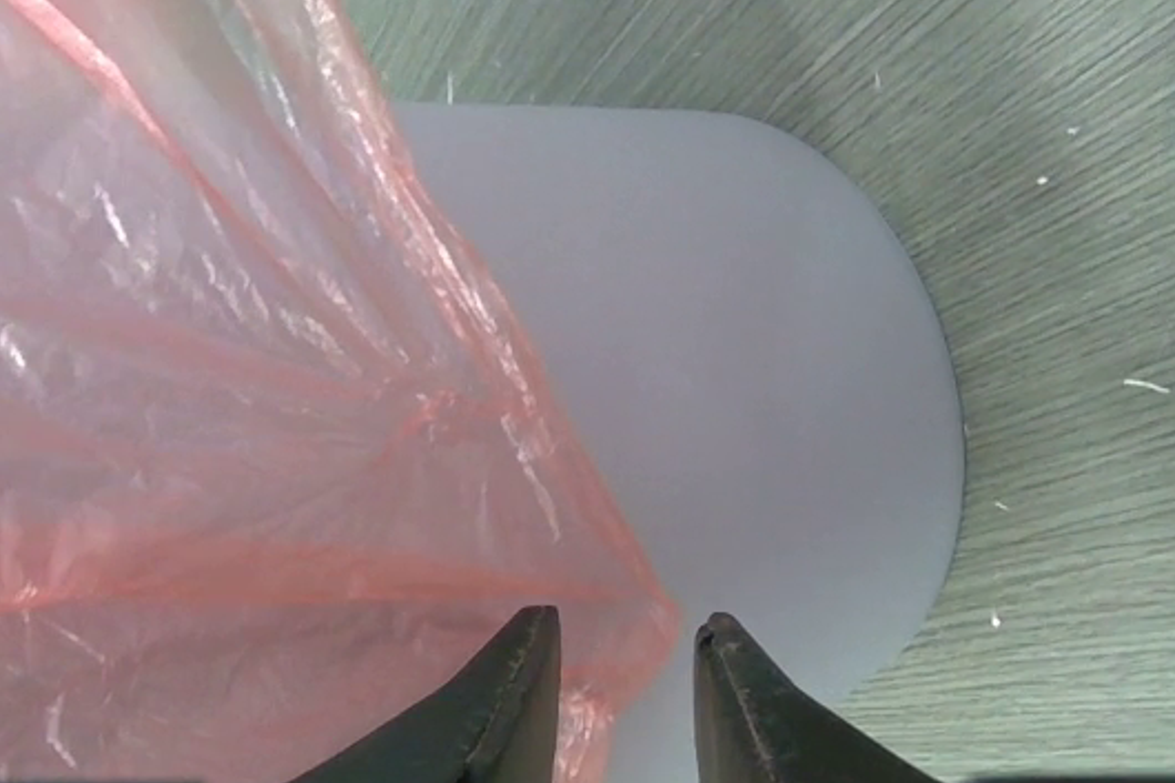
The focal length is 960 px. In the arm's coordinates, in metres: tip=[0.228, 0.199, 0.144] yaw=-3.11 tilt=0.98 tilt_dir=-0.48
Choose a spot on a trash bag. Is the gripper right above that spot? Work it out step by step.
Trash bag: pixel (158, 482)
Spot straight below the gripper: (1077, 444)
Error right in the image ~ -0.026 m
Error up in the image ~ 0.031 m, after correcting for the viewing angle (in raw pixels, the point is below the landing spot)
Image right, in the arm's axes = (cos(yaw), sin(yaw)) = (cos(-3.11), sin(-3.11)) = (-1.000, -0.032)
Image up, in the arm's axes = (-sin(yaw), cos(yaw)) = (0.032, -1.000)
Move = error right * image right + error up * image up = -0.026 * (-1.000, -0.032) + 0.031 * (0.032, -1.000) = (0.027, -0.030) m
New position = tip + move = (0.228, 0.199) + (0.027, -0.030) = (0.255, 0.169) m
Length of the move = sqrt(0.027**2 + (-0.030)**2) = 0.040 m
Lined up (within 0.02 m)? 0.040 >= 0.02, so no
